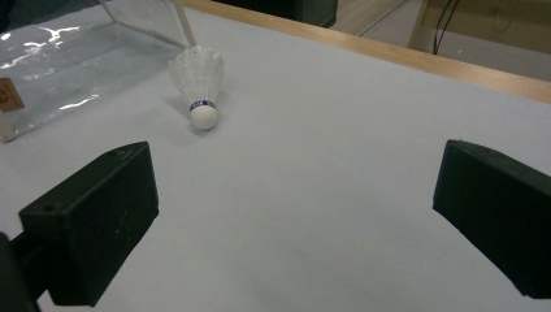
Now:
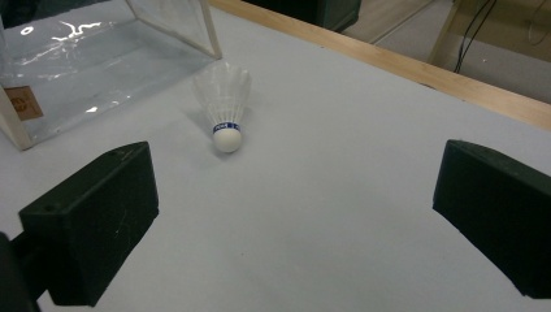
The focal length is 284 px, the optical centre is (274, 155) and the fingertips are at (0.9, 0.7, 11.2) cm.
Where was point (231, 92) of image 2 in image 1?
[205, 73]
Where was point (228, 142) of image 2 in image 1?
[204, 119]
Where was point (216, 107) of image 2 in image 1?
[191, 87]
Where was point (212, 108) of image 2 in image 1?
[188, 89]
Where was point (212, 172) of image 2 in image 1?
[191, 148]
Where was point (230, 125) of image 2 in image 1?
[205, 103]
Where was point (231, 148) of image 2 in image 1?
[208, 125]
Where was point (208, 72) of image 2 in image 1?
[181, 55]
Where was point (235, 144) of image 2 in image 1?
[211, 121]
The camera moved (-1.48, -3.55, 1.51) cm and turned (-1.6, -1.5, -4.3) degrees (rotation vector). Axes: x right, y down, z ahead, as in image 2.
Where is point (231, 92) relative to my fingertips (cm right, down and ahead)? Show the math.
In image 1: (205, 73)
Lens distortion: small
Corrected for the turn = (205, 73) rotated by (1.6, 1.5, 4.3) degrees = (219, 60)
Parallax in y = 60 - 92 = -32 px
Pixels from centre = 60 - 155 = -95 px
Depth = (focal length × move down - pixels from centre × move ahead) / parallax = (284 × (-3.55) - (-95) × 1.51) / (-32) = (-1008.2 - (-143.45)) / (-32) = -864.75 / (-32) = 27.0 cm
Right of the camera = (x - centre x) × depth / focal length = (231 - 274) × 27.0 / 284 = -4.1 cm
Down from the camera = (y - centre y) × depth / focal length = (92 - 155) × 27.0 / 284 = -6.0 cm
Offset = (right, down, depth) - fingertips = (-4.1, -6.0, 27.0) - (0.9, 0.7, 11.2) = (-5.0, -6.7, 15.8) cm
Between the fingers? no
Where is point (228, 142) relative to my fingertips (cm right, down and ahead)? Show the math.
In image 1: (204, 119)
Lens distortion: small
Corrected for the turn = (204, 119) rotated by (1.6, 1.5, 4.3) degrees = (215, 106)
Parallax in y = 106 - 142 = -36 px
Pixels from centre = 106 - 155 = -49 px
Depth = (focal length × move down - pixels from centre × move ahead) / parallax = (284 × (-3.55) - (-49) × 1.51) / (-36) = (-1008.2 - (-73.99)) / (-36) = -934.21 / (-36) = 26.0 cm
Right of the camera = (x - centre x) × depth / focal length = (228 - 274) × 26.0 / 284 = -4.2 cm
Down from the camera = (y - centre y) × depth / focal length = (142 - 155) × 26.0 / 284 = -1.2 cm
Offset = (right, down, depth) - fingertips = (-4.2, -1.2, 26.0) - (0.9, 0.7, 11.2) = (-5.1, -1.9, 14.8) cm
Between the fingers? no
